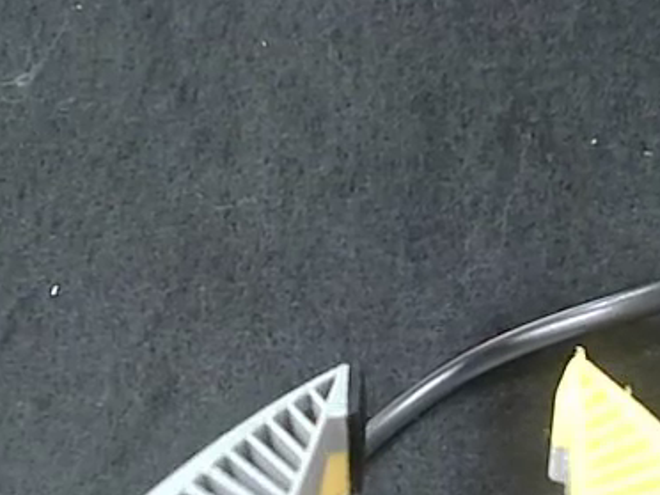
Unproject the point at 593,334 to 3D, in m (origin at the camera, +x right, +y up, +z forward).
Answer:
(0.036, -0.012, 0.106)

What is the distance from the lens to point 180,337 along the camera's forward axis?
0.133m

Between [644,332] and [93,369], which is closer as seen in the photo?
[644,332]

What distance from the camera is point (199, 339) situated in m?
0.132

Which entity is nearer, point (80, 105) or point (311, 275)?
point (311, 275)

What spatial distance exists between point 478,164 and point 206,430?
2.34 inches

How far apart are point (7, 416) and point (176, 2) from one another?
77 millimetres

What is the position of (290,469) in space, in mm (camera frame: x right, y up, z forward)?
(-5, -26, 93)

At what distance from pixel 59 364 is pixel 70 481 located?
0.020m

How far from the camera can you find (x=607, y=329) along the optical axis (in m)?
0.105

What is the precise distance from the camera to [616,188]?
10.7 cm

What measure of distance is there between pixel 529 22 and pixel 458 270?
38 mm

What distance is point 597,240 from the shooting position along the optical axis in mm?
107

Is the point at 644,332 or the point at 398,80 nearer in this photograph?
the point at 644,332

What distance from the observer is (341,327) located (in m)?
0.121

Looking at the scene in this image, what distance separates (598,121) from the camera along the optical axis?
4.31 inches

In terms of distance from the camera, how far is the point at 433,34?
12.2cm
